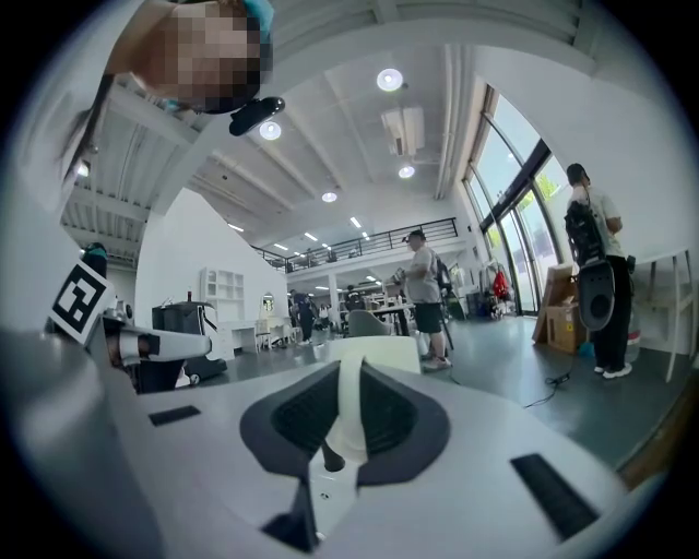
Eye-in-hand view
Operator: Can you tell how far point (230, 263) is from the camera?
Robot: From where the picture was taken, point (230, 263) is about 3.53 m away.
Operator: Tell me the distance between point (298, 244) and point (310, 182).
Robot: Straight-line distance, point (298, 244) to point (310, 182): 3.21 m.
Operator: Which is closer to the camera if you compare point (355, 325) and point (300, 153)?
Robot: Measured from the camera, the closer of point (355, 325) and point (300, 153) is point (355, 325).
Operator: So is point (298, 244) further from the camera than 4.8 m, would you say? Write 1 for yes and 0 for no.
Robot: 1
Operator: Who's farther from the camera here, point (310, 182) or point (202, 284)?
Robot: Of the two, point (310, 182) and point (202, 284), the farther is point (310, 182).
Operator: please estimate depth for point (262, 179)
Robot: Point (262, 179) appears at a camera distance of 5.52 m.
